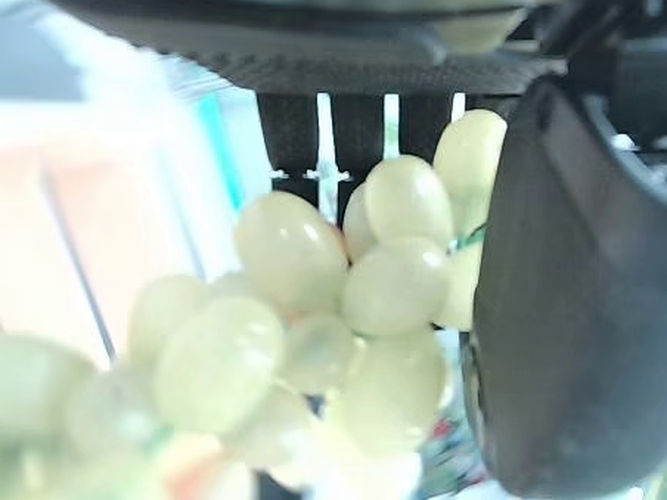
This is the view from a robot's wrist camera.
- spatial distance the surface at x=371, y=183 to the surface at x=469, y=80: 1.4 inches.
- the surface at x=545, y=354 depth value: 2.5 inches.
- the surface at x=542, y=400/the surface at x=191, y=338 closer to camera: The surface at x=542, y=400.
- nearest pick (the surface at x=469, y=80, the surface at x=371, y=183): The surface at x=469, y=80.
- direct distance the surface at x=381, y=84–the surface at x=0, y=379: 3.9 inches.
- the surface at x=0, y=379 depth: 4.1 inches.
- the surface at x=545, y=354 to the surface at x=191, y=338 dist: 2.6 inches.
